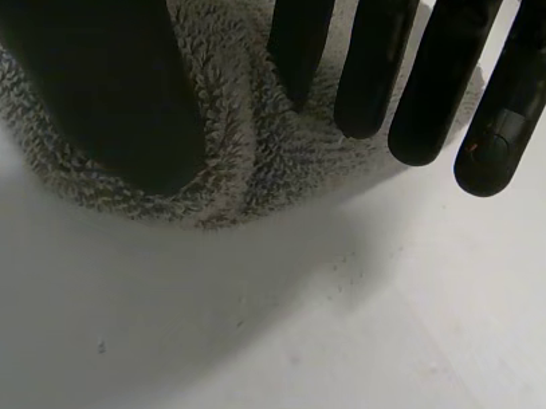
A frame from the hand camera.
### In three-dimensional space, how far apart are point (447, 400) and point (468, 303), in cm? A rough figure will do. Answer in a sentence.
In the real scene, point (447, 400) and point (468, 303) are separated by 5 centimetres, point to point.

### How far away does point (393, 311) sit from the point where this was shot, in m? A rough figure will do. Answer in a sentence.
Point (393, 311) has a depth from the camera of 0.25 metres.

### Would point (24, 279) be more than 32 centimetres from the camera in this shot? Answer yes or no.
no

